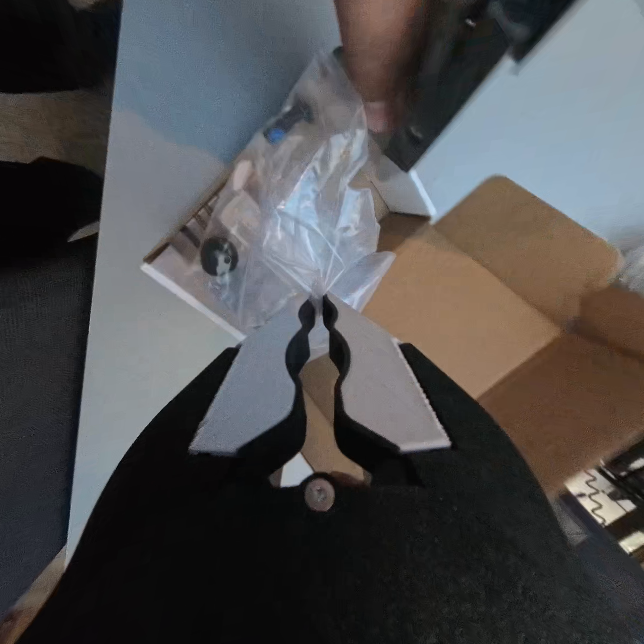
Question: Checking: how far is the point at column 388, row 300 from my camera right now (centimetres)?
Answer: approx. 18.8 cm

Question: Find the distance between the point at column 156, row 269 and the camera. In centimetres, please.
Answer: approx. 17.9 cm

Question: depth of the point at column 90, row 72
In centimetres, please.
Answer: approx. 51.0 cm

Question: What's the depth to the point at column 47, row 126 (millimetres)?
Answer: approx. 686 mm

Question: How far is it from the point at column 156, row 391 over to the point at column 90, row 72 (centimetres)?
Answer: approx. 65.2 cm

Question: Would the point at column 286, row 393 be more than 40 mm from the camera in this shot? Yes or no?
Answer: yes

